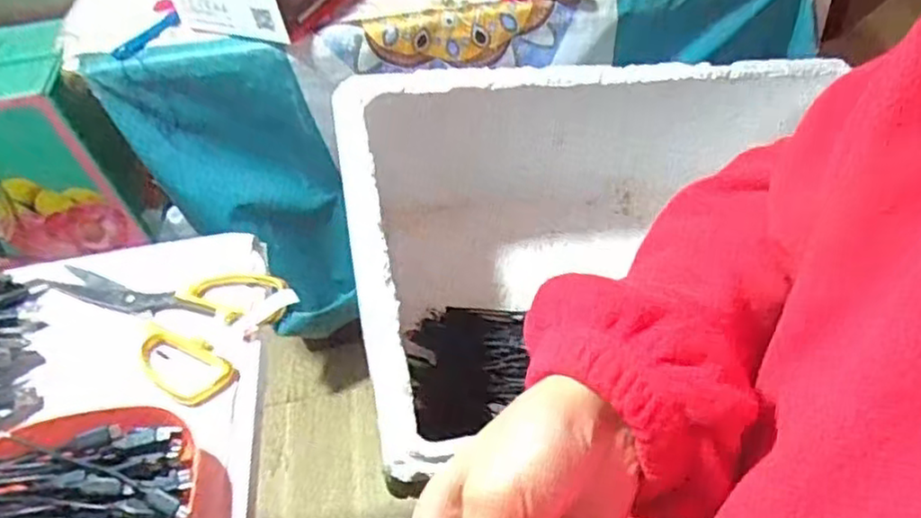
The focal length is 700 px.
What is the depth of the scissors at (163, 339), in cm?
48.2
